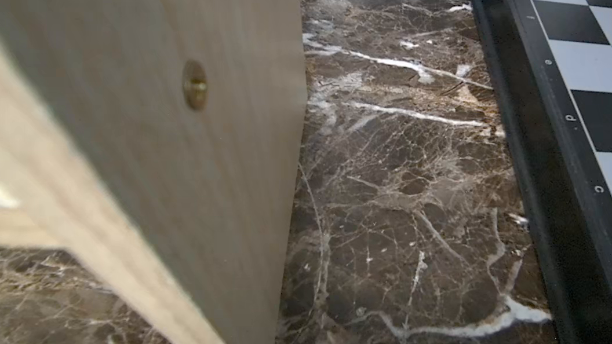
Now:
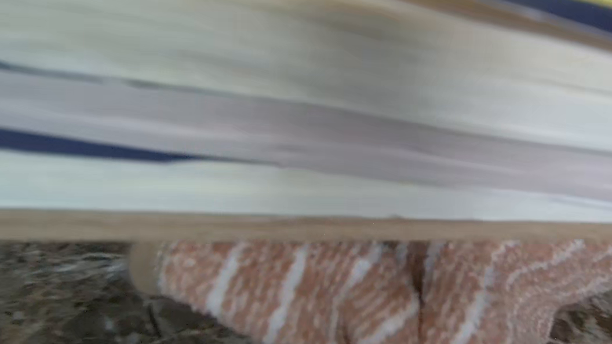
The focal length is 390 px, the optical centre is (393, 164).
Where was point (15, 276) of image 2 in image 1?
out of view
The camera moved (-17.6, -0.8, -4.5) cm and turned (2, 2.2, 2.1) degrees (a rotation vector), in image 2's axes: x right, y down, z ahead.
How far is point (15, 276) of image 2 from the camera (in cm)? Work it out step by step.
In image 1: out of view, so can't triangulate
Estimated depth ≈ 16.9 cm
